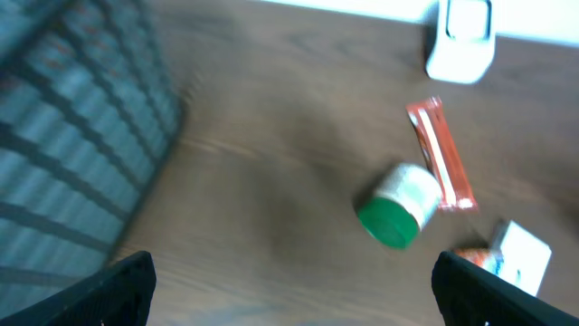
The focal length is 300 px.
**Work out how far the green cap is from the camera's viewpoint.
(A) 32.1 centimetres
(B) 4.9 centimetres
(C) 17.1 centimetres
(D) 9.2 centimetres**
A

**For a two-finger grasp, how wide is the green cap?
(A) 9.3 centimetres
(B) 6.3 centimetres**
B

